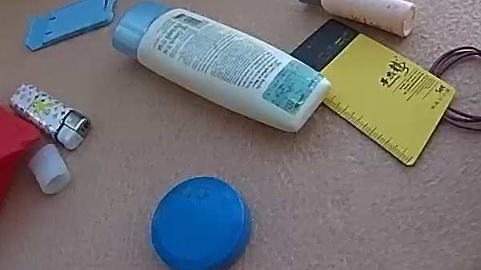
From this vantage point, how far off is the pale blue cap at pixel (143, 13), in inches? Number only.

11.5

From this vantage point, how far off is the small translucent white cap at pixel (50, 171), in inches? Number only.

11.2

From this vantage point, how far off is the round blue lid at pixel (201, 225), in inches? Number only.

9.3

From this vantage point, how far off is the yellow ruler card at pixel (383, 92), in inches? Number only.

9.8

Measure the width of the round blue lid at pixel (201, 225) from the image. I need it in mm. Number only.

49

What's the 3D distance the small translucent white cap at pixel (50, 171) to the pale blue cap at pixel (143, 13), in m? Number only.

0.115

